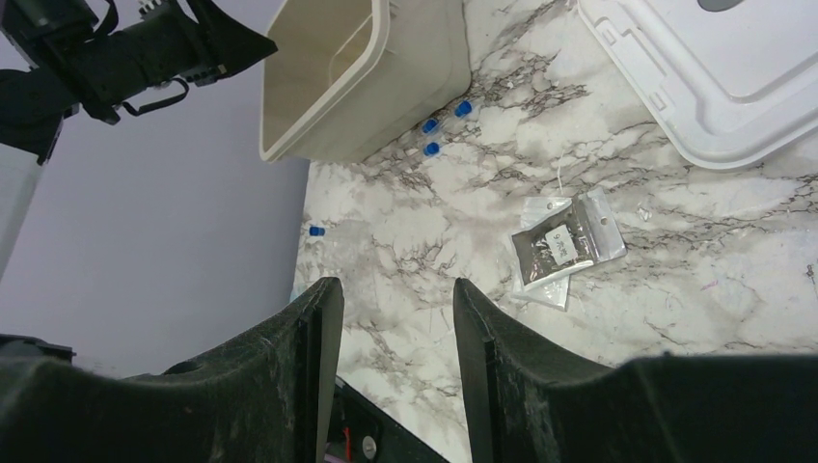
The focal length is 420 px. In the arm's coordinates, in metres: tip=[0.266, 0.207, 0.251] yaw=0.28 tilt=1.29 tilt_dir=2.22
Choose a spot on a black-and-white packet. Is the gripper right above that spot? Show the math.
Black-and-white packet: at (564, 246)
Going straight down, the gripper lands at: (667, 309)
Gap right in the picture ≈ -0.067 m
Gap up in the picture ≈ 0.055 m
Picture right, in the arm's axes = (cos(yaw), sin(yaw)) = (cos(0.28), sin(0.28)) = (0.961, 0.276)
Picture up, in the arm's axes = (-sin(yaw), cos(yaw)) = (-0.276, 0.961)
Move = gap right × picture right + gap up × picture up = -0.067 × (0.961, 0.276) + 0.055 × (-0.276, 0.961) = (-0.080, 0.034) m
Goal = tip + move = (0.266, 0.207) + (-0.080, 0.034) = (0.186, 0.241) m
Length of the move = √((-0.080)² + 0.034²) = 0.087 m
Lined up (within 0.02 m)? 0.087 ≥ 0.02, so no
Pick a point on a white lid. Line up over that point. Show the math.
White lid: at (732, 68)
Going straight down, the gripper lands at: (667, 309)
Gap right in the picture ≈ 0.067 m
Gap up in the picture ≈ 0.147 m
Picture right, in the arm's axes = (cos(yaw), sin(yaw)) = (cos(0.28), sin(0.28)) = (0.961, 0.276)
Picture up, in the arm's axes = (-sin(yaw), cos(yaw)) = (-0.276, 0.961)
Move = gap right × picture right + gap up × picture up = 0.067 × (0.961, 0.276) + 0.147 × (-0.276, 0.961) = (0.024, 0.160) m
Goal = tip + move = (0.266, 0.207) + (0.024, 0.160) = (0.290, 0.367) m
Length of the move = √(0.024² + 0.160²) = 0.162 m
Lined up to begin with (within 0.02 m)? 0.162 ≥ 0.02, so no
